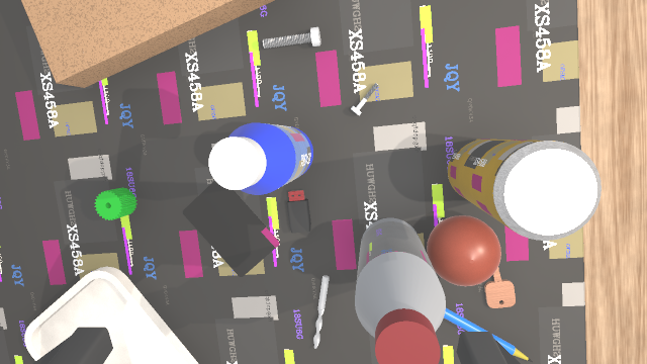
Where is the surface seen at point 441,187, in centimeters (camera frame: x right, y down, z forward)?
(10.3, 0.5, 33.3)

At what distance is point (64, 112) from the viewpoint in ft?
1.213

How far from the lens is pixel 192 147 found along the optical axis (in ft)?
1.172

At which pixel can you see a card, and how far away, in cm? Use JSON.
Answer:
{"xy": [230, 228], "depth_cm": 36.1}

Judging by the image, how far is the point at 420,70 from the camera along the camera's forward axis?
0.323 meters

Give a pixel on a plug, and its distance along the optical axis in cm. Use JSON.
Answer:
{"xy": [298, 212], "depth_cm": 34.1}

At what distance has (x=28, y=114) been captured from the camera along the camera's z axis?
0.375 metres

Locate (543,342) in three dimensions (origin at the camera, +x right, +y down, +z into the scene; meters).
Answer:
(0.196, 0.143, 0.337)

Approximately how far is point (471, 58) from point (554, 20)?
6.9cm

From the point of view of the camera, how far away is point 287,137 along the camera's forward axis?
26.0 centimetres

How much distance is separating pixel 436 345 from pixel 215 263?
249mm

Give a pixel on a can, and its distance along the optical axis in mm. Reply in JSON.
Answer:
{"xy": [528, 184], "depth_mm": 196}

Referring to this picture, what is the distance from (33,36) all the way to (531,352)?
1.804 feet

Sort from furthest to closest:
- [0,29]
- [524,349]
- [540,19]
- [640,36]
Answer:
[640,36] → [0,29] → [524,349] → [540,19]

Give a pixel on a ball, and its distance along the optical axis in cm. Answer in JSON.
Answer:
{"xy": [464, 251], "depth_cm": 28.2}

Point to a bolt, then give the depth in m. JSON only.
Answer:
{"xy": [364, 100], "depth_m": 0.325}

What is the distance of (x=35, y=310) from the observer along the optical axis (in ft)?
1.316

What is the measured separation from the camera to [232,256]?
0.364 meters

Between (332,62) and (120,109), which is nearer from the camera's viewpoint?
(332,62)

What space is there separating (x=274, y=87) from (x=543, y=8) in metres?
0.231

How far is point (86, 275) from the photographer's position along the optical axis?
1.229 ft

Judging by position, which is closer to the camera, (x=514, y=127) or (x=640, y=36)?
(x=514, y=127)

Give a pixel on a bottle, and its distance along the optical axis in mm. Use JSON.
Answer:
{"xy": [261, 158], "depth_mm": 214}
